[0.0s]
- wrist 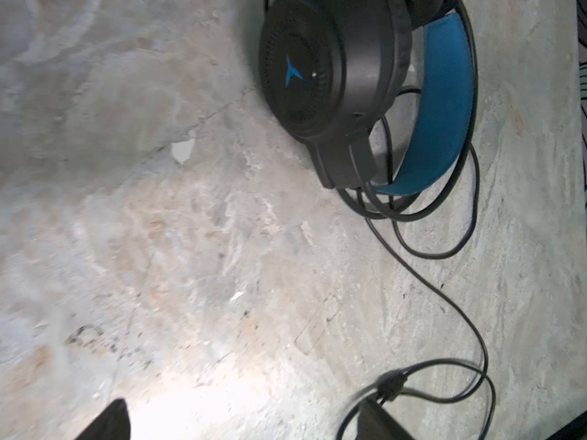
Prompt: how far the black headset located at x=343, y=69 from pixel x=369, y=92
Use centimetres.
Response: Around 2.1 centimetres, point to point.

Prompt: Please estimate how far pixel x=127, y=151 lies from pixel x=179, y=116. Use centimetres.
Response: ~4.5 centimetres

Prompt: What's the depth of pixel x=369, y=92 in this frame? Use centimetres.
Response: Maybe 18.8 centimetres.

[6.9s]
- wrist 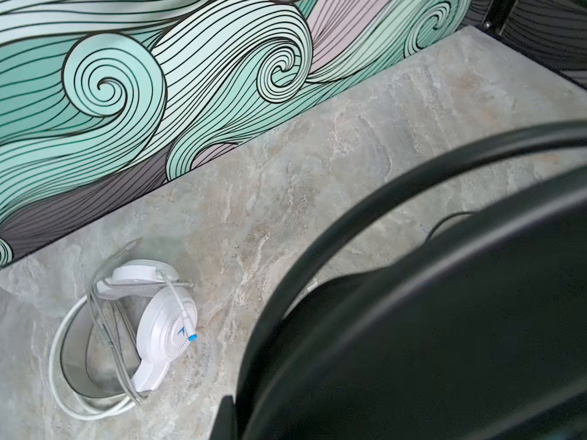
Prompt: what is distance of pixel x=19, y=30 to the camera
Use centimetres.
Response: Looks like 32.1 centimetres.

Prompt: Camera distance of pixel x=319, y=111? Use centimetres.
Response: 62.7 centimetres.

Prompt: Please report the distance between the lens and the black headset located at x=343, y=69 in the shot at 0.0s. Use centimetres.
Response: 17.7 centimetres.

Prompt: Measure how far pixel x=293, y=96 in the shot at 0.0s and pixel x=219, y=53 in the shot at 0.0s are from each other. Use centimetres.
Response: Somewhere around 7.5 centimetres.

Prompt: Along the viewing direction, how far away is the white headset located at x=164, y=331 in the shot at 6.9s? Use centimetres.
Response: Roughly 33.6 centimetres from the viewpoint.

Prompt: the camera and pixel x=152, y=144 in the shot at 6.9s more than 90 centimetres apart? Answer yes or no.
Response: no

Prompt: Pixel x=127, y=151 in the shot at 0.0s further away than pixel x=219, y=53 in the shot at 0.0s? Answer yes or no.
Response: no

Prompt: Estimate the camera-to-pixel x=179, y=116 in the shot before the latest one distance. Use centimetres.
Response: I'd estimate 21.3 centimetres.

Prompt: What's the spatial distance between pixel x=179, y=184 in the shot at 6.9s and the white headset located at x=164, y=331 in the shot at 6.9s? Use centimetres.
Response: approx 30.1 centimetres

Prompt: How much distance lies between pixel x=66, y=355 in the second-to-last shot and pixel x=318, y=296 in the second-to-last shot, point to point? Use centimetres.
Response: 19.9 centimetres or so.

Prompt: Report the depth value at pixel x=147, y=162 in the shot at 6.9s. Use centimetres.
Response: I'd estimate 53.3 centimetres.

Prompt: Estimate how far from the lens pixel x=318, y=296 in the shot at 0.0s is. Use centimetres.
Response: Looks like 27.0 centimetres.

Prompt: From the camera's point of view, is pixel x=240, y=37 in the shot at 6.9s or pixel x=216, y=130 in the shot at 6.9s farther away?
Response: My answer is pixel x=216, y=130 in the shot at 6.9s.

